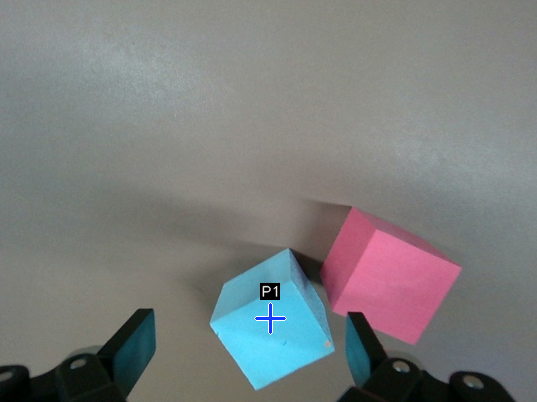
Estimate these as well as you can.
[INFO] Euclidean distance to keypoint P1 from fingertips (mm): 44
